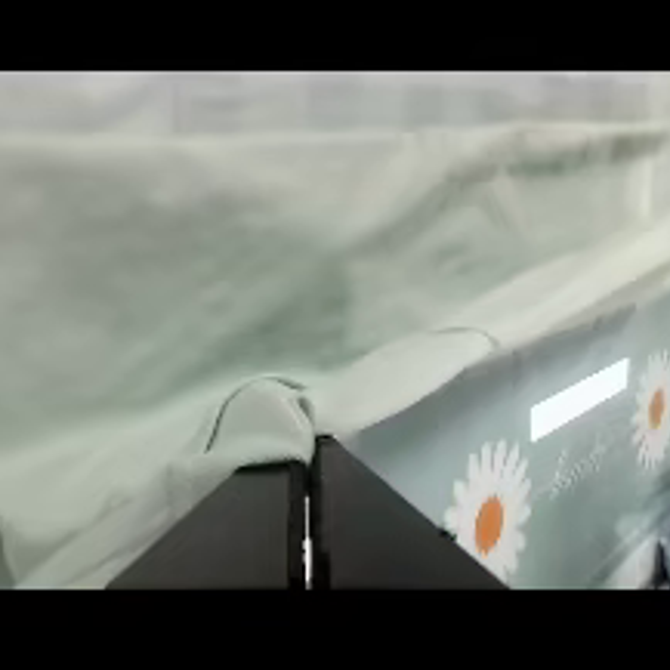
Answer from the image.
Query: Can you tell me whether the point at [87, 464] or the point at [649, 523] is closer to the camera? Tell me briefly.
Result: The closer one is the point at [87, 464].
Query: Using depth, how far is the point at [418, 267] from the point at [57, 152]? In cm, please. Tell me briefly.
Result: They're about 23.3 cm apart.
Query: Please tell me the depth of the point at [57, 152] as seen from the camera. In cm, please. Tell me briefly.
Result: Maybe 27.2 cm.
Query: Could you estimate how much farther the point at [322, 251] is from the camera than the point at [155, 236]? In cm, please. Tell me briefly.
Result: It's 7.3 cm deeper.
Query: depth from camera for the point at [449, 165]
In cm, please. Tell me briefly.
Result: Depth: 45.2 cm.
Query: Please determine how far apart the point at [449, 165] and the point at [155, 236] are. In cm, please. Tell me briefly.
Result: They're about 21.3 cm apart.
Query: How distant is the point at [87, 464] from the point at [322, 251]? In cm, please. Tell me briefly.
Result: The distance is about 15.9 cm.
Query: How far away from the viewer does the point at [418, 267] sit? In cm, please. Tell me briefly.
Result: 44.6 cm from the camera.
